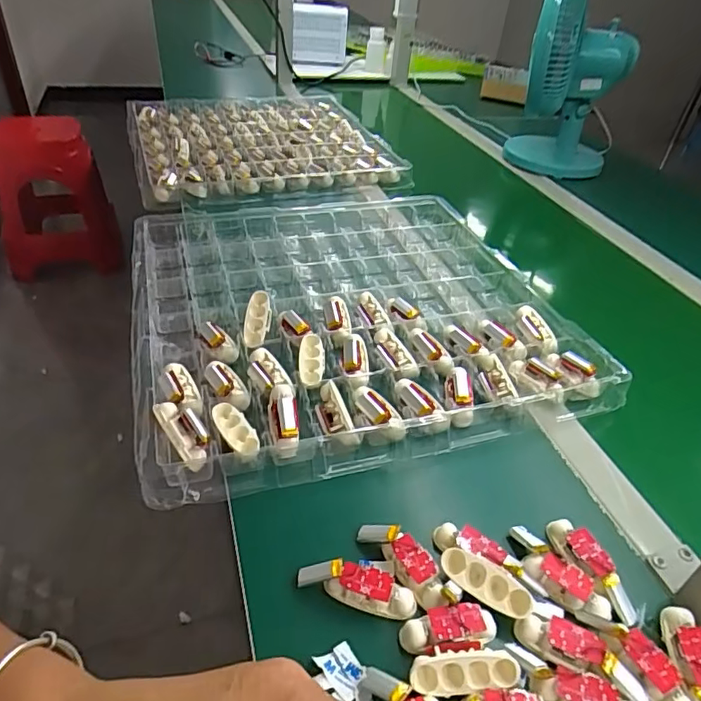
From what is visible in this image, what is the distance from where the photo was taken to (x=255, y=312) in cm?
58.5

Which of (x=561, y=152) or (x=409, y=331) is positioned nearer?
(x=409, y=331)

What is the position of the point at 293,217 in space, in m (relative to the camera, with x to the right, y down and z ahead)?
(-0.085, -0.199, 0.797)

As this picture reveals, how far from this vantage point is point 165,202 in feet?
2.785

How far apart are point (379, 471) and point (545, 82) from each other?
0.881 metres

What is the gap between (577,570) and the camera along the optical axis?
38.3 cm

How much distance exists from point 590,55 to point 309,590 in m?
1.020

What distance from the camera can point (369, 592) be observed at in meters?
0.364

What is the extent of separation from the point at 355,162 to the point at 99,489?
3.091 feet

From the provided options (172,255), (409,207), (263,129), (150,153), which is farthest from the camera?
(263,129)

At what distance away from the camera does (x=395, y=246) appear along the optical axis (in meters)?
0.783

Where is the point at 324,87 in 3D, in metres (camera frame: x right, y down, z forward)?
(-0.076, -0.754, 1.520)

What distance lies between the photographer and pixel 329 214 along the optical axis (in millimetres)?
807

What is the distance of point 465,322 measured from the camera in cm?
61.6

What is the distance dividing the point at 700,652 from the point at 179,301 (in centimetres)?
59.1

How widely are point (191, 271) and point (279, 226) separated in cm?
16.6

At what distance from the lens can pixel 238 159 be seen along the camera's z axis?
37.35 inches

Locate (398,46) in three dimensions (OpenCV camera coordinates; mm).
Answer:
(142, -893, 1560)

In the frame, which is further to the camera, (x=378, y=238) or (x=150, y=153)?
(x=150, y=153)

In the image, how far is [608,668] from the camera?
0.332 meters

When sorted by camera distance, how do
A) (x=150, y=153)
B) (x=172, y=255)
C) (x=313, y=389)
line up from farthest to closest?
(x=150, y=153) → (x=172, y=255) → (x=313, y=389)

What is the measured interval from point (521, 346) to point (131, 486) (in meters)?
1.000

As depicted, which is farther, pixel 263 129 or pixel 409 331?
pixel 263 129
